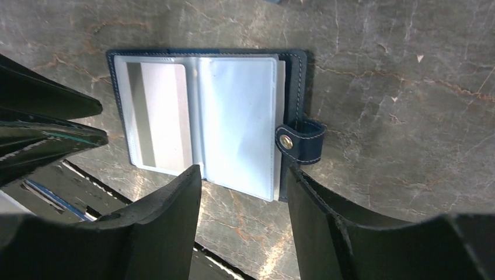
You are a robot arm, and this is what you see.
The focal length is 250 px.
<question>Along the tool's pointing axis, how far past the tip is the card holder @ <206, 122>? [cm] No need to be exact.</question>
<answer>4 cm.</answer>
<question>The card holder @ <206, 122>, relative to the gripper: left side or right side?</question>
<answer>Left.</answer>
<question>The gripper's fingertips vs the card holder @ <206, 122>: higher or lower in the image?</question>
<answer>Lower.</answer>
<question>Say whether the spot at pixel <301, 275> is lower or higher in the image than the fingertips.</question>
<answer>Lower.</answer>
